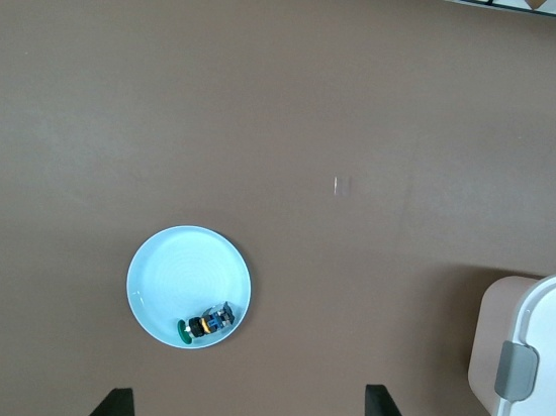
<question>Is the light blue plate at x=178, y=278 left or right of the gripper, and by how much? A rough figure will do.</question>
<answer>14 centimetres left.</answer>
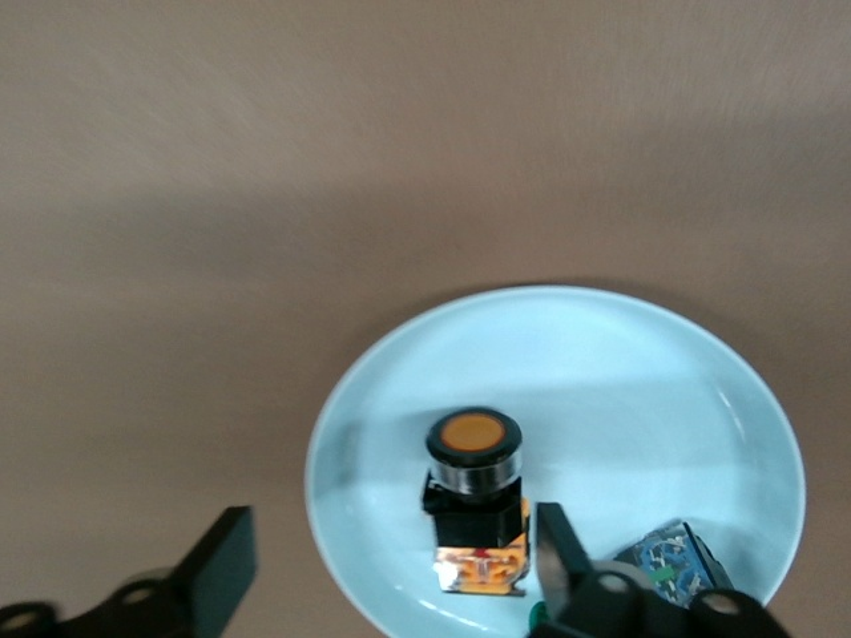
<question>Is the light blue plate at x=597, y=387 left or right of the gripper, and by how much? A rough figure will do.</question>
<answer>7 centimetres right.</answer>
